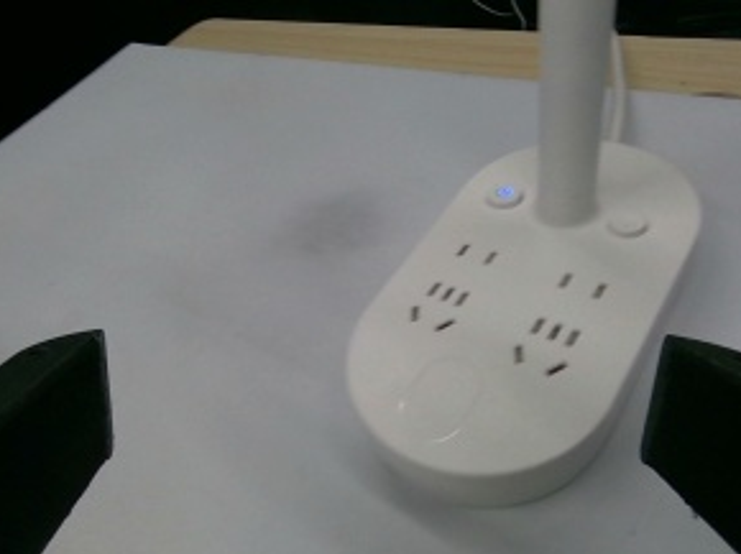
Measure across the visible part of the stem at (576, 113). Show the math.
Physical span ≈ 2.0 cm
Endpoints: (541, 113), (602, 113)
Apparent span = 602 − 541 = 61 px
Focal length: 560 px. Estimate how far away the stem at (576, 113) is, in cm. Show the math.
Distance = focal length × physical span ÷ apparent span = 560 × 2.0 ÷ 61 = 18.4 cm
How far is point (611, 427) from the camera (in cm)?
19.0
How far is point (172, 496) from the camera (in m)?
0.24
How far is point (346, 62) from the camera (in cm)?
44.1
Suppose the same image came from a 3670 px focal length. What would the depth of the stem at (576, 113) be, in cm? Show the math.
Distance = focal length × physical span ÷ apparent span = 3670 × 2.0 ÷ 61 = 120.3 cm
